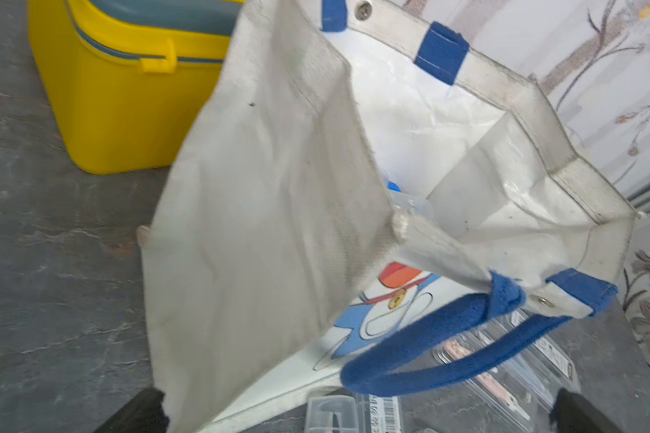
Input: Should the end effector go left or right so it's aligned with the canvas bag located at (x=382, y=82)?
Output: right
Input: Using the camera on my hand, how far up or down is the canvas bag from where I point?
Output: 14 millimetres up
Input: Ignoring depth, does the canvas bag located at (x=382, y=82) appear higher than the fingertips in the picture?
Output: yes
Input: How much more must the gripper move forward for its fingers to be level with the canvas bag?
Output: ~268 millimetres
